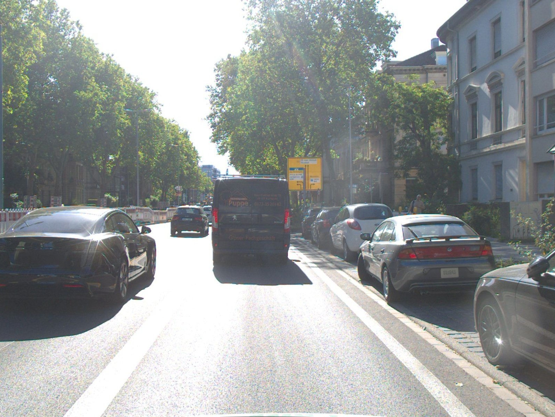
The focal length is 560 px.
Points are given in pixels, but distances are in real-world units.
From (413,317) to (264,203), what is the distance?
258 inches

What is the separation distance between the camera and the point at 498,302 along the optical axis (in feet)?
18.1

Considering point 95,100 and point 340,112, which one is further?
point 95,100

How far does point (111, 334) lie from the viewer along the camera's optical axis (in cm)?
666

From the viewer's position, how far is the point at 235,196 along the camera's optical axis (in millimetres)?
13810

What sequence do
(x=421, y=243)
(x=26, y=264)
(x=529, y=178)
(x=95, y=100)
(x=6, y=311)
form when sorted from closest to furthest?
1. (x=26, y=264)
2. (x=6, y=311)
3. (x=421, y=243)
4. (x=529, y=178)
5. (x=95, y=100)

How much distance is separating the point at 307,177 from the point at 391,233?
148 ft

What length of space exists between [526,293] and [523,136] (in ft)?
84.6

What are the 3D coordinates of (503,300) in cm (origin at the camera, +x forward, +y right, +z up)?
(548, 218, -85)

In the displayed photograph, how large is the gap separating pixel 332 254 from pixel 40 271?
434 inches

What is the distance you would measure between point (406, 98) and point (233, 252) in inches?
1020

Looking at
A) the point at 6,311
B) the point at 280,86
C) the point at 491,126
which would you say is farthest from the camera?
the point at 280,86

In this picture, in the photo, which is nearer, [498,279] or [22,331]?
[498,279]

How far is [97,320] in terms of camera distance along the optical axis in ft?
24.1

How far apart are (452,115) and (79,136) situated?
3366cm

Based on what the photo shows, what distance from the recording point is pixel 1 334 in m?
6.49

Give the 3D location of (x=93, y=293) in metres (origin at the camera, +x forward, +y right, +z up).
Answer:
(7.49, -2.48, -1.09)

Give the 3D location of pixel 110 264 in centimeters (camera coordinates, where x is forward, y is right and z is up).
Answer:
(788, -237, -75)

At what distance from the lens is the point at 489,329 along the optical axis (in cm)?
584

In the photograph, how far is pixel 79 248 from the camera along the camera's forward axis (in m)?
7.40

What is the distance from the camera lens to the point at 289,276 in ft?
40.4

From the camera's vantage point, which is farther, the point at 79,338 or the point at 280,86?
the point at 280,86

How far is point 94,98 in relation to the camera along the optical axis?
5307 centimetres
